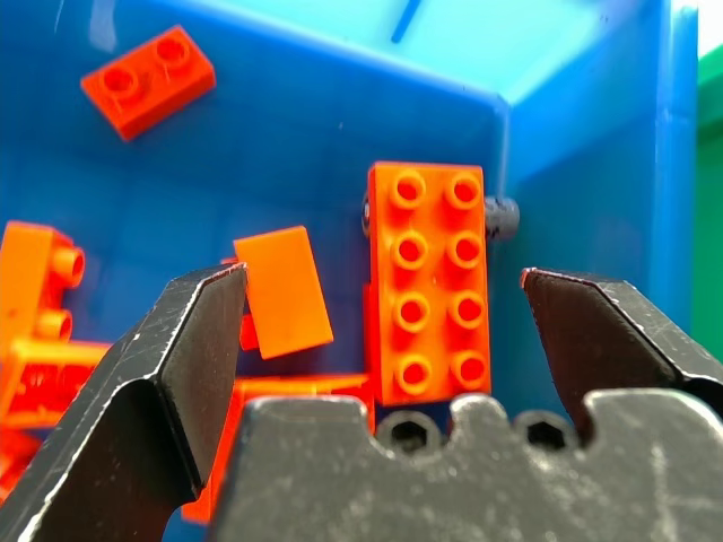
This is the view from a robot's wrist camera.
- pixel <112, 177> distance to camera: 5.4 inches
- the eight-stud battery at <430, 294> distance to camera: 5.0 inches
- pixel <676, 157> distance to camera: 4.2 inches
